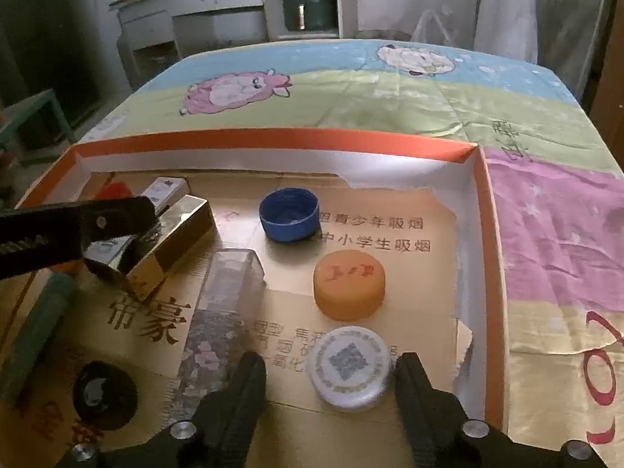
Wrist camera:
### When handing tools across in bottom-to-top image order, which of the blue cap at x=289, y=211 or the white QR-code cap at x=350, y=362 passes over last?
the blue cap

### Comparing closeness to the camera, which of these claims is a mistake: the blue cap at x=289, y=211 is nearer or the white QR-code cap at x=350, y=362 is nearer?
the blue cap is nearer

